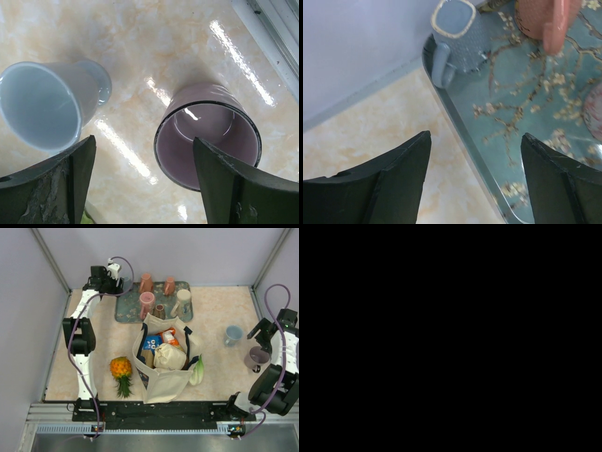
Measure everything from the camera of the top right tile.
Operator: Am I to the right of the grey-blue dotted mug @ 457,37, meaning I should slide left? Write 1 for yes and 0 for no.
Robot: 1
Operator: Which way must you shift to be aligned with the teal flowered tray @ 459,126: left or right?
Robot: left
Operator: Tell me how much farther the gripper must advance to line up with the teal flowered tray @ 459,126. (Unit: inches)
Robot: roughly 3.1 inches
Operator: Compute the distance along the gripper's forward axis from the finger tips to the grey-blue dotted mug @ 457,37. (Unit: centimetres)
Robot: roughly 10.1 centimetres
